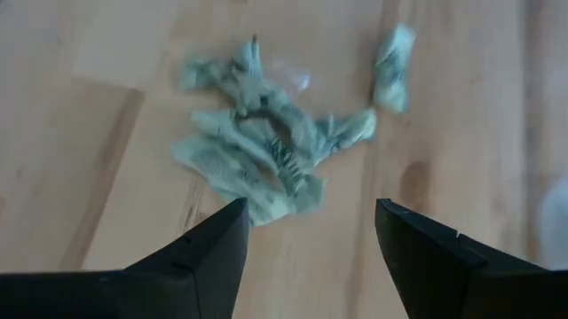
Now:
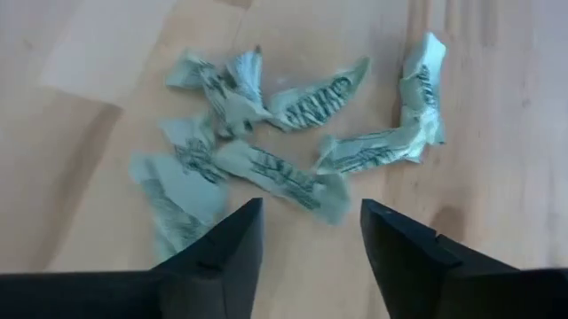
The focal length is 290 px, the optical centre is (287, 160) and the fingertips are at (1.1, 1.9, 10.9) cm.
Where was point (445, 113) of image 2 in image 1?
[411, 86]
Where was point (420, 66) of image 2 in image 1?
[388, 52]
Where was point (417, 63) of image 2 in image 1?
[387, 50]
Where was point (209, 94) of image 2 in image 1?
[222, 86]
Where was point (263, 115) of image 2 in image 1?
[271, 90]
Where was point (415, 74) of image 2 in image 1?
[384, 60]
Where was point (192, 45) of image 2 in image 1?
[197, 42]
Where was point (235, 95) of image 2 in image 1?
[246, 76]
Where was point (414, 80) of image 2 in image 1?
[384, 64]
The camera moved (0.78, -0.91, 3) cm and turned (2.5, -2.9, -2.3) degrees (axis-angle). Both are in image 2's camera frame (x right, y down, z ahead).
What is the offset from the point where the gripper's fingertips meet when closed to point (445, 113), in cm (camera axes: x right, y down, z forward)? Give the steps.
Match in image 1: (411, 86)
Lens distortion: small
With the camera's turn undone = (411, 86) rotated by (-2.5, 2.9, 2.3) degrees = (430, 103)
Shift in x = 430 - 445 = -15 px
Pixels from centre = 430 - 287 = 143 px
Depth = (focal length * move right - pixels from centre * move ahead) / shift = (290 * 0.78 - 143 * 3) / (-15) = (226.2 - 429) / (-15) = -202.8 / (-15) = 13.5 cm
Right of the camera = (x - centre x) * depth / focal length = (445 - 287) * 13.5 / 290 = 7.4 cm
Down from the camera = (y - centre y) * depth / focal length = (113 - 160) * 13.5 / 290 = -2.2 cm
Offset = (right, down, depth) - fingertips = (7.4, -2.2, 13.5) - (1.1, 1.9, 10.9) = (6.3, -4.1, 2.6) cm
Between the fingers? no
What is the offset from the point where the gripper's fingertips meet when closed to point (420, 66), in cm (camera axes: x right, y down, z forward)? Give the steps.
Match in image 1: (388, 52)
Lens distortion: small, but the point shifts too little to triangulate reliably
Depth by eye ≈ 14.0 cm
Right of the camera = (x - centre x) * depth / focal length = (420 - 287) * 14.0 / 290 = 6.4 cm
Down from the camera = (y - centre y) * depth / focal length = (66 - 160) * 14.0 / 290 = -4.5 cm
Offset = (right, down, depth) - fingertips = (6.4, -4.5, 14.0) - (1.1, 1.9, 10.9) = (5.3, -6.4, 3.1) cm
Between the fingers? no
